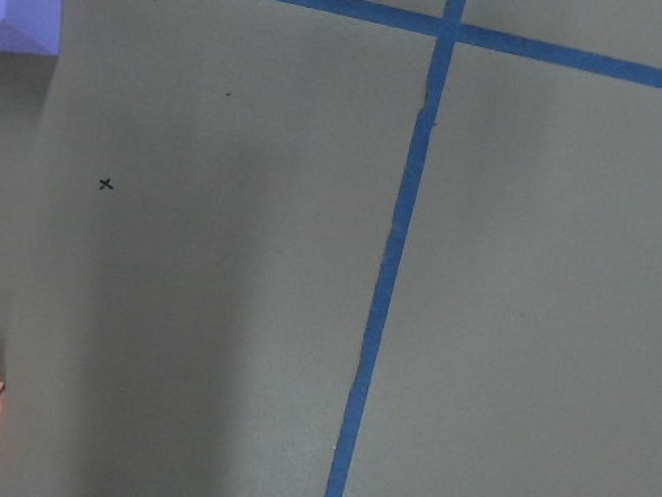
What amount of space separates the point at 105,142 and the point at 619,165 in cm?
28.3

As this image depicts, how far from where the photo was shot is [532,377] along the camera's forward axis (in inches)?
13.62

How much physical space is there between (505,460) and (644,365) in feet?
0.310

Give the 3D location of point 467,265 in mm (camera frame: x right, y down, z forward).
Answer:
(76, 10, 342)

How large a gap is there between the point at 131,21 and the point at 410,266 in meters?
0.204

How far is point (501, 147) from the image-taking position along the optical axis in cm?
34.0

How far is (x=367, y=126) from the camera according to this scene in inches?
13.24

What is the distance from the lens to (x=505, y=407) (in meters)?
0.346

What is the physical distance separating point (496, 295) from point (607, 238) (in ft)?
0.226

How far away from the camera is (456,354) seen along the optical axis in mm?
344

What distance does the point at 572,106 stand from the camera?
341 millimetres

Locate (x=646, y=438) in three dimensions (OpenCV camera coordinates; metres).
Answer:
(0.179, 0.108, 0.350)

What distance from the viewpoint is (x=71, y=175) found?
33.1 centimetres

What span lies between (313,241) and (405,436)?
4.81 inches

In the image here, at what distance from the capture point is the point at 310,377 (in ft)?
1.118

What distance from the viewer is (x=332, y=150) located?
0.336m

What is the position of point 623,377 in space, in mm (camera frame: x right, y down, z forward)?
(164, 73, 348)

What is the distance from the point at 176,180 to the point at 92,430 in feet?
0.495
